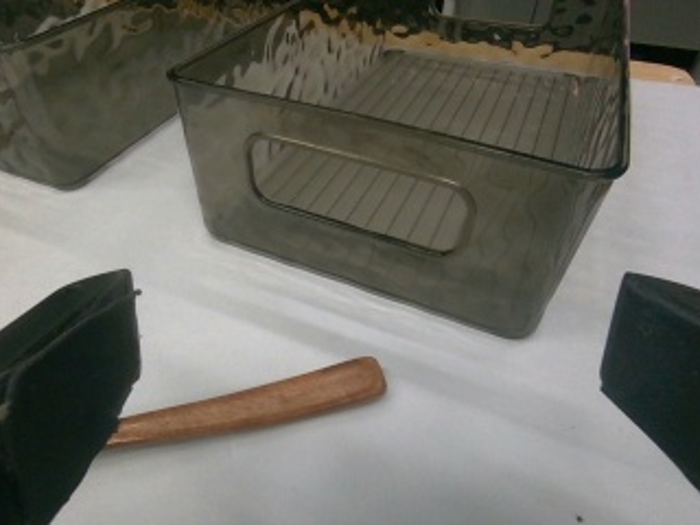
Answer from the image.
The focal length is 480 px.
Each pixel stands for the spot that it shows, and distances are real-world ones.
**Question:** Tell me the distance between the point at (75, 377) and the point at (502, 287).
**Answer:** Around 14.1 centimetres

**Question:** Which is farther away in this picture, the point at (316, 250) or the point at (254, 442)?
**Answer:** The point at (316, 250)

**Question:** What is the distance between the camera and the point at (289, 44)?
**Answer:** Around 24.6 centimetres

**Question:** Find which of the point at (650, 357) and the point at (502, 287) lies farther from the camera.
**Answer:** The point at (502, 287)

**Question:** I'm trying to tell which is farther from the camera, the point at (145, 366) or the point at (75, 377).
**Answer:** The point at (145, 366)

